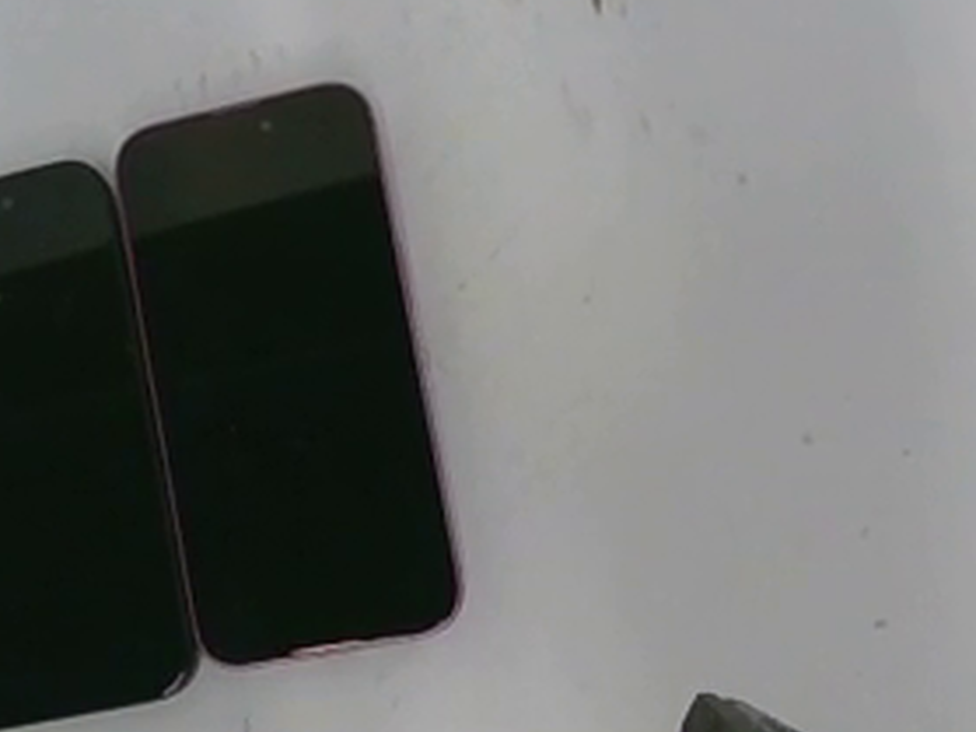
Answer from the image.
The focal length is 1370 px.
| true width of the phone seen at (288,383) (centimetres) | 7 |
| the phone seen at (288,383) length (centimetres) | 14 |
| distance camera to the phone seen at (288,383) (centimetres) | 36 |
